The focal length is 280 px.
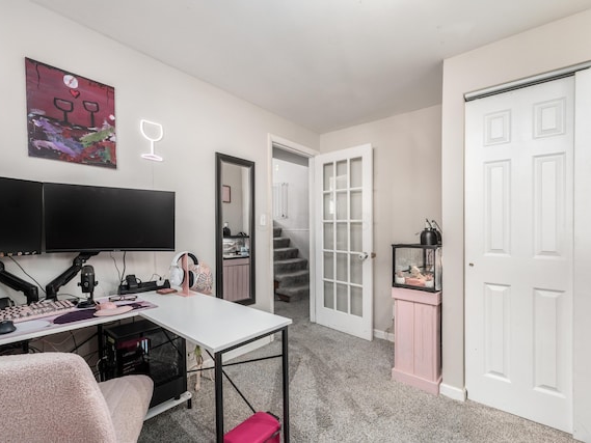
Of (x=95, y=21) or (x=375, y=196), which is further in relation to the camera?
(x=375, y=196)

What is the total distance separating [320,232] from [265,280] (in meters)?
0.99

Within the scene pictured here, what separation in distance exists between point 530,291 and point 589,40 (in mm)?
1534

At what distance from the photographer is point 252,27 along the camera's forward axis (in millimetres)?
1797

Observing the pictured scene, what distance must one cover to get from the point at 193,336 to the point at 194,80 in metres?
2.14

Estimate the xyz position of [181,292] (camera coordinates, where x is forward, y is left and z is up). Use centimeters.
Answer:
(201, 81, -50)

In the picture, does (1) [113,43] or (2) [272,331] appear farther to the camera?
(1) [113,43]

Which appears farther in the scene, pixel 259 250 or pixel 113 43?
pixel 259 250

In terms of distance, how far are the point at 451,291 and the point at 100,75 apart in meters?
2.90

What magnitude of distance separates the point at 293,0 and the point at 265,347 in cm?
293

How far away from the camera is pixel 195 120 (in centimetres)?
244

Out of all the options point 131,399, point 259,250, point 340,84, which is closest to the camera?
point 131,399

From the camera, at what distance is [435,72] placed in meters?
2.24

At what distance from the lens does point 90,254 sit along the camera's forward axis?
5.88ft

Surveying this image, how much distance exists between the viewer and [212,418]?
1.84 meters

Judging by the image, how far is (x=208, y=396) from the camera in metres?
2.07

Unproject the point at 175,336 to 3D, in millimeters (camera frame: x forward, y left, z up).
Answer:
(1964, 835, -802)

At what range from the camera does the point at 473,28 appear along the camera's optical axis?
175cm

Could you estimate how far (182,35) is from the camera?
1.91 metres

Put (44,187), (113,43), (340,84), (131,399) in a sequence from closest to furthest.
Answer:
(131,399), (44,187), (113,43), (340,84)

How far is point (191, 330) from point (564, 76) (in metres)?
2.61

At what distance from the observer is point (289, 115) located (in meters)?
3.20

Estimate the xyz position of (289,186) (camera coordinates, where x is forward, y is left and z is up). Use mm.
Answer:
(6143, 129, 776)
